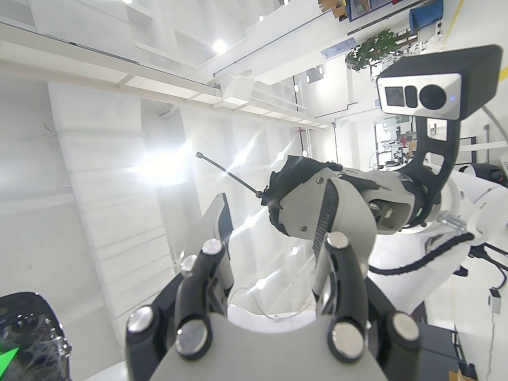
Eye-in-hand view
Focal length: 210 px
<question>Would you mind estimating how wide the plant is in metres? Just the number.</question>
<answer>0.53</answer>
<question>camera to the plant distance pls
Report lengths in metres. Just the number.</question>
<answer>4.43</answer>
